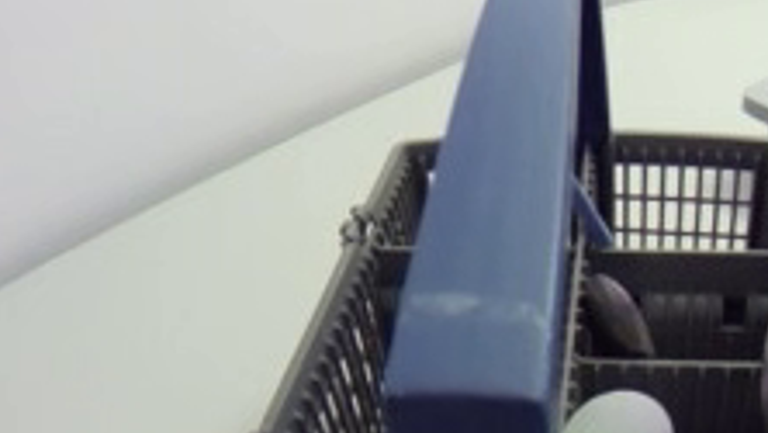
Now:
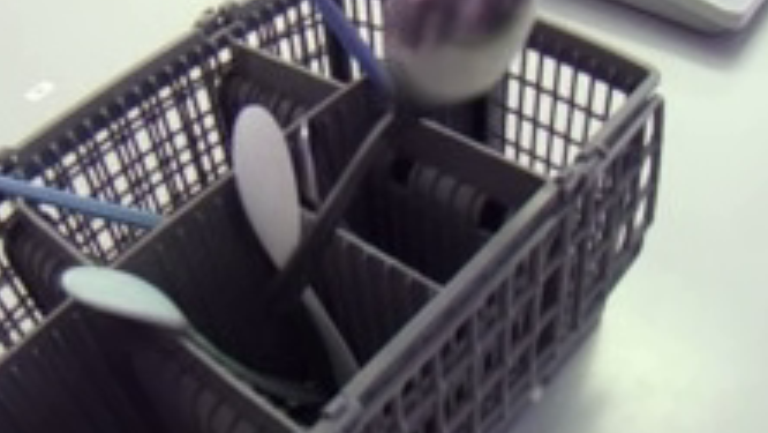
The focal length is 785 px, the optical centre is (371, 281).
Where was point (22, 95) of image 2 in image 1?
hidden
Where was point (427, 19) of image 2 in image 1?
moved
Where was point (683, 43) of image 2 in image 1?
out of view
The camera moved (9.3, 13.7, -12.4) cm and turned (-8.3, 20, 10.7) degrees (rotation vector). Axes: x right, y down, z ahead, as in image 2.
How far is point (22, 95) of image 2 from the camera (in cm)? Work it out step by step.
Same point in image 1: hidden, so can't triangulate
Estimated depth ≈ 47.4 cm
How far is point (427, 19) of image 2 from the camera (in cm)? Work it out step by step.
Same point in image 1: it moved, so can't triangulate
Estimated depth ≈ 11.6 cm
